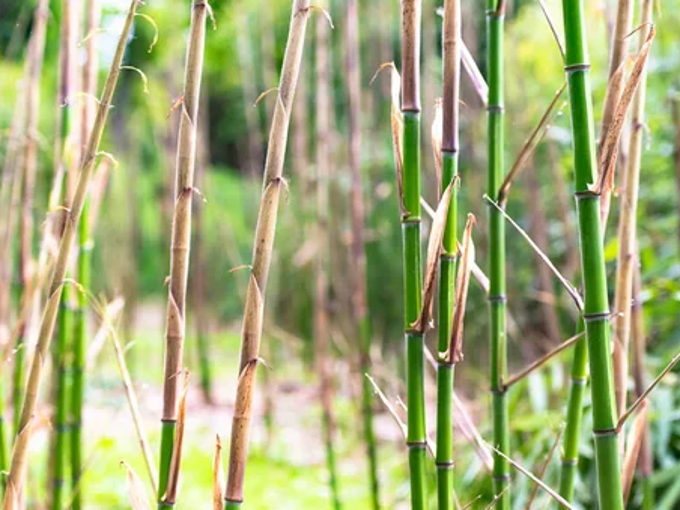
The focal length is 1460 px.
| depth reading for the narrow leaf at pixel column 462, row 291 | 184 cm |
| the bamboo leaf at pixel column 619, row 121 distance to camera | 168 cm |
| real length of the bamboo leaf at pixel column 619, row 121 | 23 cm |
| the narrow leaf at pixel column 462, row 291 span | 19 cm |
